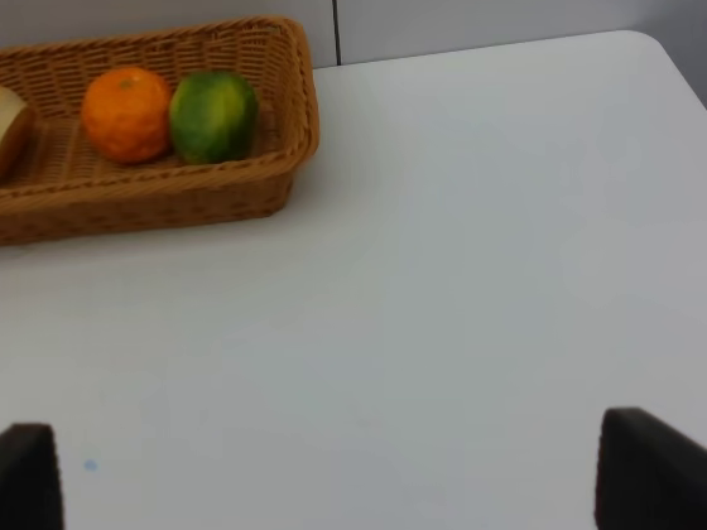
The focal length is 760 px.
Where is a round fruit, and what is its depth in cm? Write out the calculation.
Location: (124, 107)
Edges: (125, 68), (125, 163)
Span in pixels = 163 − 68 = 95 px
True span ≈ 7.1 cm
Depth = focal length × true span ÷ span in pixels = 760 × 7.1 ÷ 95 = 56.8 cm
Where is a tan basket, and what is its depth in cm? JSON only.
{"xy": [63, 192], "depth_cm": 50.1}
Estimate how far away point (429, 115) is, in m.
0.622
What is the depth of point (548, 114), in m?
0.607
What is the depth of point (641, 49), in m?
0.654
